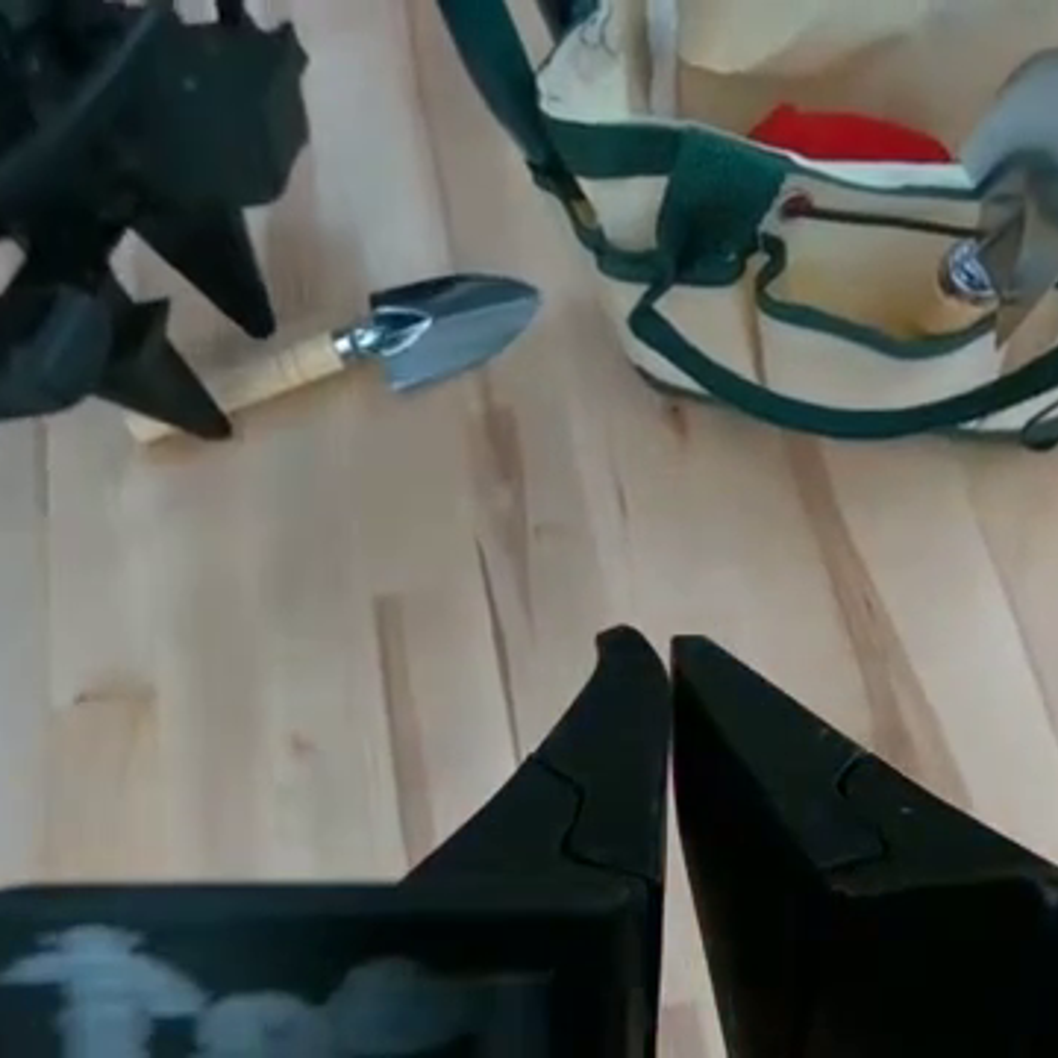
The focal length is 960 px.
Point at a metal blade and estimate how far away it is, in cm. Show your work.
Pixel: (474, 307)
Edges: (447, 278), (470, 369)
Size in pixels = sqrt((470 - 447)**2 + (369 - 278)**2) = 94 px
True size ~ 3.7 cm
Depth = focal length * true size / size in pixels = 960 * 3.7 / 94 = 37.8 cm
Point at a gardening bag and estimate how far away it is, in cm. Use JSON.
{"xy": [768, 251], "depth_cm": 24.2}
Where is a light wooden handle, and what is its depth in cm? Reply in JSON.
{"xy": [260, 377], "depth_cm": 39.0}
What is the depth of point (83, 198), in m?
0.280
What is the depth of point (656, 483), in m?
0.353
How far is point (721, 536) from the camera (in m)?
0.343
